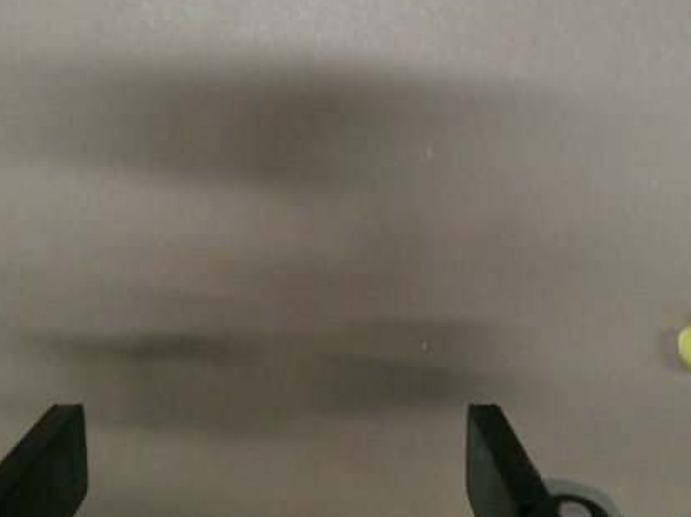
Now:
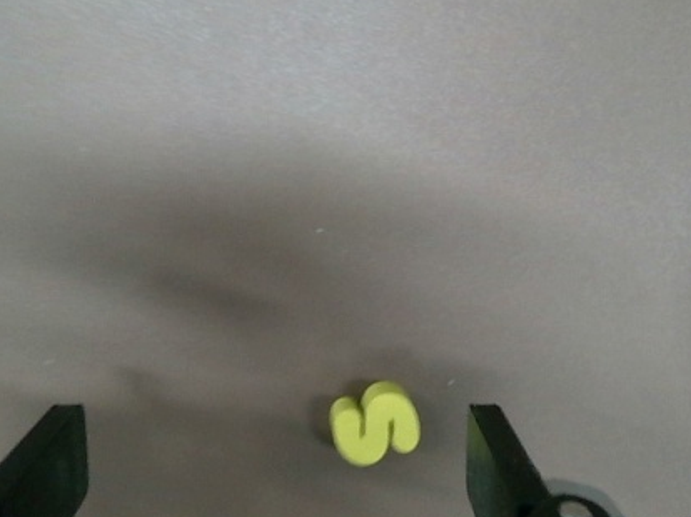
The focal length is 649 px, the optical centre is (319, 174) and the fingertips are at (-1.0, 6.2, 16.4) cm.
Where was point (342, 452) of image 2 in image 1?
out of view
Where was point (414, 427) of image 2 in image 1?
out of view
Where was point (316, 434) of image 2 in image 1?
[666, 363]
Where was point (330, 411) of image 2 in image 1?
[678, 341]
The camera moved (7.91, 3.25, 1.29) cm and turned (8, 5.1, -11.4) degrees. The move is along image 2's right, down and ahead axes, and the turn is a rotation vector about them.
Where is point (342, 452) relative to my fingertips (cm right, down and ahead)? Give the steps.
In image 1: out of view, so can't triangulate
Depth by eye ≈ 18.9 cm
Right of the camera = (x - centre x) × depth / focal length = (342 - 319) × 18.9 / 649 = 0.7 cm
Down from the camera = (y - centre y) × depth / focal length = (452 - 174) × 18.9 / 649 = 8.1 cm
Offset = (right, down, depth) - fingertips = (0.7, 8.1, 18.9) - (-1.0, 6.2, 16.4) = (1.7, 1.9, 2.5) cm
Would the fingertips close on that exact spot? no
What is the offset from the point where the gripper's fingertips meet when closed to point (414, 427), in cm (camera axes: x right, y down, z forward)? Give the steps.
In image 1: out of view, so can't triangulate
Depth by eye ≈ 19.1 cm
Right of the camera = (x - centre x) × depth / focal length = (414 - 319) × 19.1 / 649 = 2.8 cm
Down from the camera = (y - centre y) × depth / focal length = (427 - 174) × 19.1 / 649 = 7.4 cm
Offset = (right, down, depth) - fingertips = (2.8, 7.4, 19.1) - (-1.0, 6.2, 16.4) = (3.8, 1.2, 2.7) cm
Would the fingertips close on that exact spot? no
